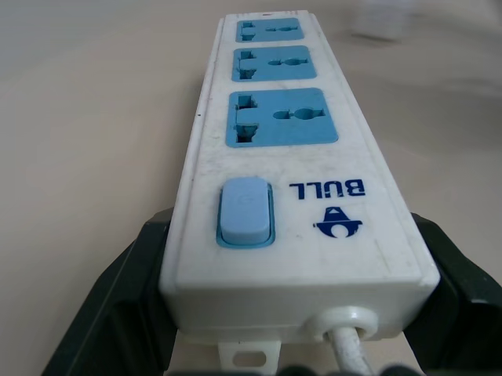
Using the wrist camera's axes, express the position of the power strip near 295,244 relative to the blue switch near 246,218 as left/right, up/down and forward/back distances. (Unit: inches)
right: 0.4, down: 0.2, back: 0.1

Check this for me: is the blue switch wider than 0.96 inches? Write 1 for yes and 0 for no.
0

